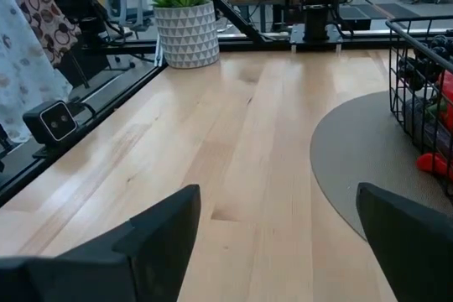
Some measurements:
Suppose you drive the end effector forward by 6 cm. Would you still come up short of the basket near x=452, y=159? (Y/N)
Y.

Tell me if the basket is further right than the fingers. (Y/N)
Y.

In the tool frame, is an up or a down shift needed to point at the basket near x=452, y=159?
Down.

